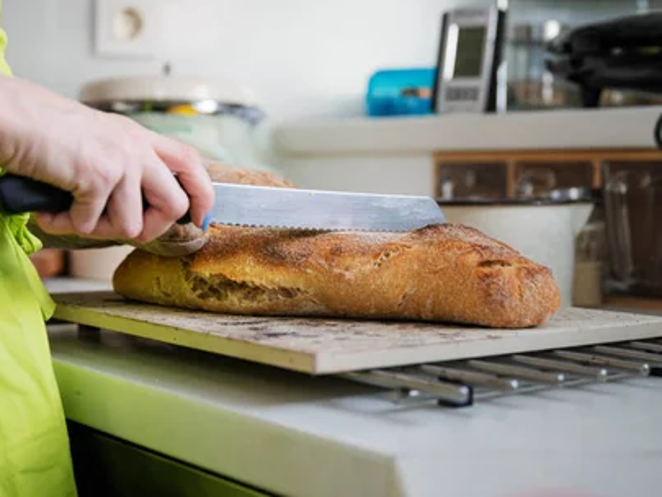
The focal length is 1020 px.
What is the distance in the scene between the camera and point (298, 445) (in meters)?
0.52

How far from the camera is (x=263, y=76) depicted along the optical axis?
1786 mm

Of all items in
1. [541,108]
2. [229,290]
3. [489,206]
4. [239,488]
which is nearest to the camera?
[239,488]

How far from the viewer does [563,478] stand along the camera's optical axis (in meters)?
0.47

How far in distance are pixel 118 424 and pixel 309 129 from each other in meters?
0.99

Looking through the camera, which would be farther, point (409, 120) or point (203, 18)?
point (203, 18)

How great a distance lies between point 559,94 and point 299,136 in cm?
73

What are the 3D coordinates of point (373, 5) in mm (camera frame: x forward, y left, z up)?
(1834, -77, 439)

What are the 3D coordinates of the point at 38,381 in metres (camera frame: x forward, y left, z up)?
(0.64, 0.18, -0.08)

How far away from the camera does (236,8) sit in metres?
1.76

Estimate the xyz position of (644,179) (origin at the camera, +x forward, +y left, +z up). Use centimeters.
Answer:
(118, -37, 8)

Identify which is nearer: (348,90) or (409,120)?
(409,120)

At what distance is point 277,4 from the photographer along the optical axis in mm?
1782

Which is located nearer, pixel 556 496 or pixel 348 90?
pixel 556 496

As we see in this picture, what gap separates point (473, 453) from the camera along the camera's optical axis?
0.48 metres

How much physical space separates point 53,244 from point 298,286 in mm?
270

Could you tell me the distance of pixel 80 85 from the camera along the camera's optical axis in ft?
5.46

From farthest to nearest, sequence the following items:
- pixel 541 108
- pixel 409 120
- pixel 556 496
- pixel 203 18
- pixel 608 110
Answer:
pixel 541 108 → pixel 203 18 → pixel 409 120 → pixel 608 110 → pixel 556 496

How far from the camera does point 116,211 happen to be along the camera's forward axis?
1.98 feet

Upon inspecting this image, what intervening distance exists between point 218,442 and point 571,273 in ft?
1.83

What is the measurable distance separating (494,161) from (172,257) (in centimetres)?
65

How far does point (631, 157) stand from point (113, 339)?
663 mm

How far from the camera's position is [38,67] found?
164cm
